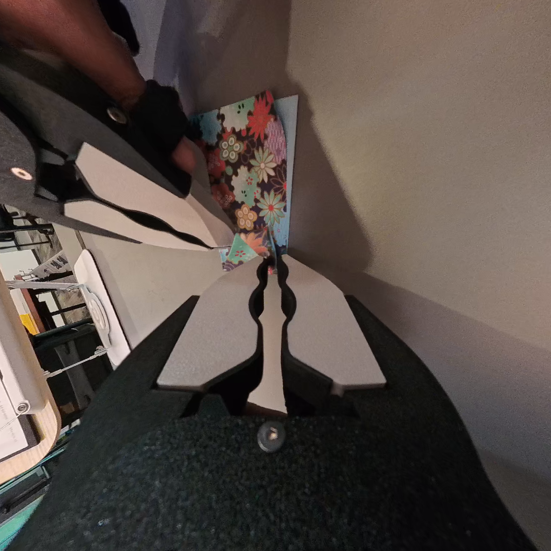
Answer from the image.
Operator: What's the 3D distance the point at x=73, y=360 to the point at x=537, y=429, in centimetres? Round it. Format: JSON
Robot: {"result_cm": 183}
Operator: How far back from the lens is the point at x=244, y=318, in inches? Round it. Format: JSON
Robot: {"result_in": 3}
